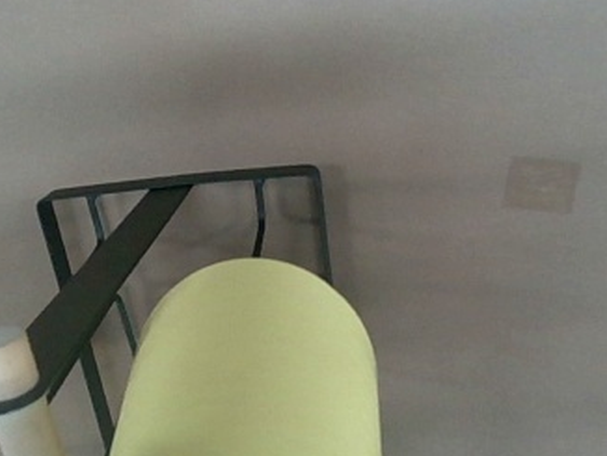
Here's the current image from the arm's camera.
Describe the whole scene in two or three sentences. A pale yellow-green object with a rounded end stands out in the lower part of the view, in front of a dark frame made of thin bars. A dark flat strip crosses the frame and leads to a cream-coloured cylindrical piece at the left edge. The background is a plain greyish surface with soft shadows and a faint patch on the right.
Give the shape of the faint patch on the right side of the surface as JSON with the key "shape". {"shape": "roughly square"}
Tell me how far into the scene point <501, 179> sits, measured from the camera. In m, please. 0.318 m
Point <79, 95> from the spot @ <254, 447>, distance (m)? 0.230 m
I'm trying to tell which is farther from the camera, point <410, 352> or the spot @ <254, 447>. point <410, 352>
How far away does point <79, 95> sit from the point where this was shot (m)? 0.321 m
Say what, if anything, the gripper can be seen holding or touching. No gripper fingers can be clearly made out, so it isn't plain that anything is being held or touched.
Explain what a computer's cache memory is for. Cache memory keeps frequently used data close to the processor so it can be reached faster than from main memory.
